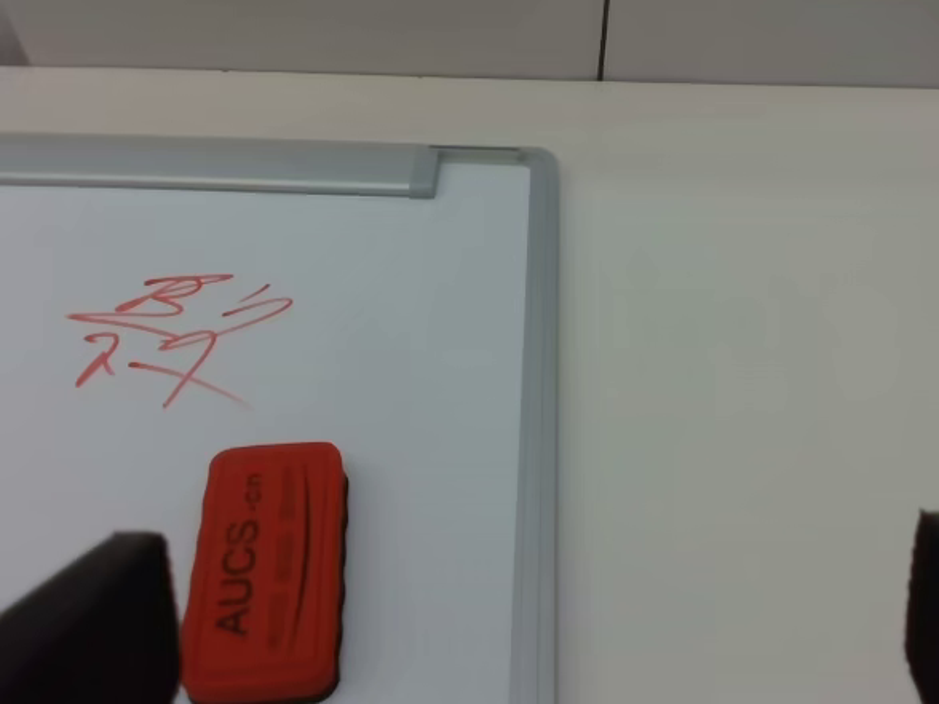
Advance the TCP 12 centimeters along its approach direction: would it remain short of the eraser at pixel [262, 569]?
yes
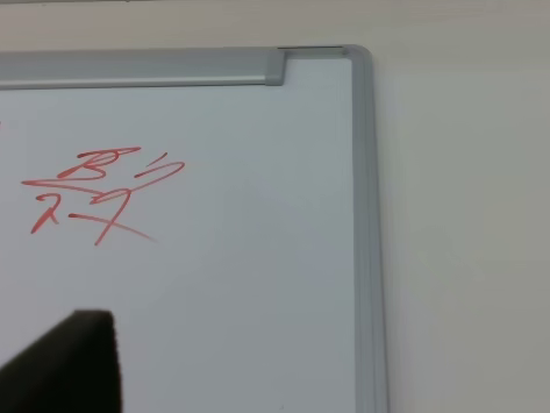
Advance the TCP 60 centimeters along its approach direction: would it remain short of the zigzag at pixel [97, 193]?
no
